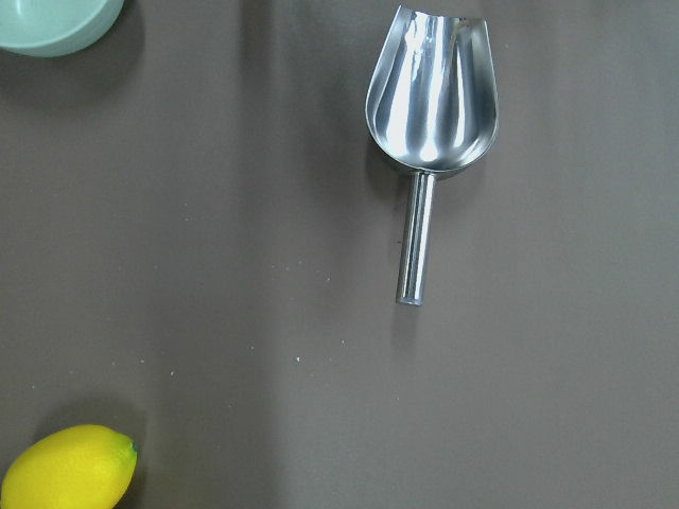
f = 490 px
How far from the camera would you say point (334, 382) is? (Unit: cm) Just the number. 38.1
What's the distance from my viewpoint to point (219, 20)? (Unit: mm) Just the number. 397
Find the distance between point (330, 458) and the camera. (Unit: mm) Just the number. 377
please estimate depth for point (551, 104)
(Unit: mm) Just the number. 398
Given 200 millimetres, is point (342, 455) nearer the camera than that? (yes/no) No.
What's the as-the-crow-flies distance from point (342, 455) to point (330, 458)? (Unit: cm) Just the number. 0.9
